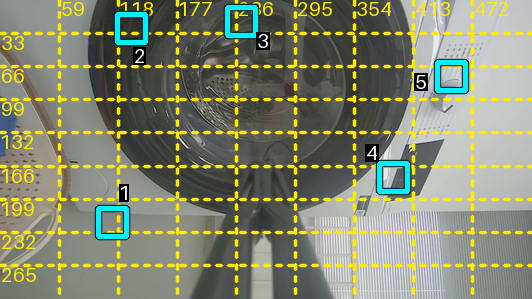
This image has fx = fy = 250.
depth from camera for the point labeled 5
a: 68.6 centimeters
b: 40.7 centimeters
b

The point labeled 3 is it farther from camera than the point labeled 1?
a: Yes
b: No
b

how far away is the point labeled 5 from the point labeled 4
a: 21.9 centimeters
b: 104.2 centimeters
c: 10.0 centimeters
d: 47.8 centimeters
a

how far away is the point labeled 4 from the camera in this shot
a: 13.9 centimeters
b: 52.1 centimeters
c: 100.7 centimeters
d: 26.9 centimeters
b

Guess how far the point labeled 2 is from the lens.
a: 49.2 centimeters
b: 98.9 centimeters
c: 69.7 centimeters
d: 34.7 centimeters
d

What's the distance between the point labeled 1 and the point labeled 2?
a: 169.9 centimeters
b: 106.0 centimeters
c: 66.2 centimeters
c

